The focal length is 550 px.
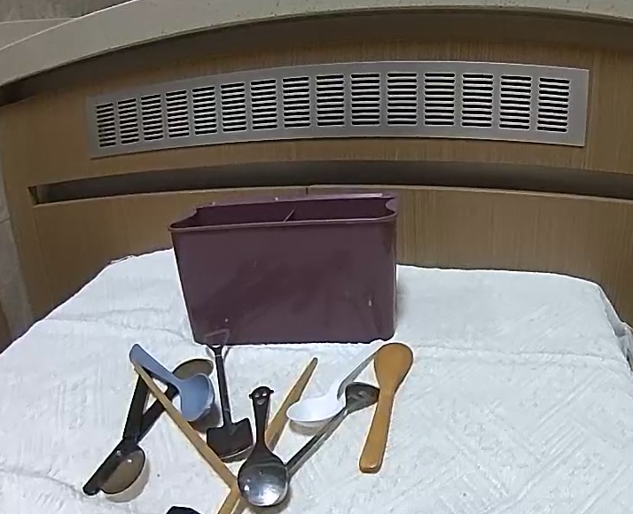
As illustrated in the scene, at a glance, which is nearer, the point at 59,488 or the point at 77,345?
the point at 59,488

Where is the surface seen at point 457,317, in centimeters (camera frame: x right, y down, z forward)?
(12.4, 5.3, 47.2)

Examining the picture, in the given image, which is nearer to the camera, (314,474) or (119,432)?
(314,474)

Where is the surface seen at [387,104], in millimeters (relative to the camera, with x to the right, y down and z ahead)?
(67, -158, 546)

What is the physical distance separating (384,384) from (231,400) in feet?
0.371

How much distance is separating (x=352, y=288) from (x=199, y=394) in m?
0.145

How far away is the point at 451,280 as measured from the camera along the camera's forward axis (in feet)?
1.810

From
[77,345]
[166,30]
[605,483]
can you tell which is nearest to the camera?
[605,483]

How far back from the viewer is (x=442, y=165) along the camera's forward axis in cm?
55.4

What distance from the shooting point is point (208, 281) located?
17.91 inches

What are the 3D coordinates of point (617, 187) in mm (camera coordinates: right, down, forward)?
(302, -81, 498)

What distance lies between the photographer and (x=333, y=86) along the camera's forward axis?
1.830 feet

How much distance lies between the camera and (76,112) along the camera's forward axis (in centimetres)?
67.1

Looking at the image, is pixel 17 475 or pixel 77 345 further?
pixel 77 345

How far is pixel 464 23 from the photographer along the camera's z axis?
0.494 metres

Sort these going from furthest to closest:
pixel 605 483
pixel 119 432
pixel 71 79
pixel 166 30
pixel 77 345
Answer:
1. pixel 71 79
2. pixel 166 30
3. pixel 77 345
4. pixel 119 432
5. pixel 605 483

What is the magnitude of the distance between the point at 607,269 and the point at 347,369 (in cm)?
31.3

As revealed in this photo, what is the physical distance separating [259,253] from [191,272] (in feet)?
0.213

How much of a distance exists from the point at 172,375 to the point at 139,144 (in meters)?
0.351

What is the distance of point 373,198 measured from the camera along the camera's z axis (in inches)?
18.85

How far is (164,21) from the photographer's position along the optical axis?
566 mm

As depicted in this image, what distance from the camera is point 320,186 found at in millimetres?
604

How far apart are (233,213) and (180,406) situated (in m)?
0.195
